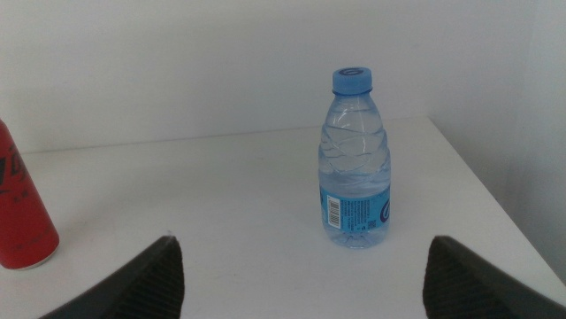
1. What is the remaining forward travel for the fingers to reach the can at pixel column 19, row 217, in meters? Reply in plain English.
The fingertips would come level with the can at pixel column 19, row 217 after a forward move of 0.240 m.
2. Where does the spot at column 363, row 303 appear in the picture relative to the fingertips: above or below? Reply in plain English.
In the picture, the spot at column 363, row 303 is below the fingertips.
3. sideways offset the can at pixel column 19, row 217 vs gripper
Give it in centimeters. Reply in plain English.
Centering the tool tip on the can at pixel column 19, row 217 calls for a sideways translation of 26.0 cm left.
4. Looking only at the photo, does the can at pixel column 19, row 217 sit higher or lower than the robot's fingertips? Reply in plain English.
The can at pixel column 19, row 217 is higher in the photo.
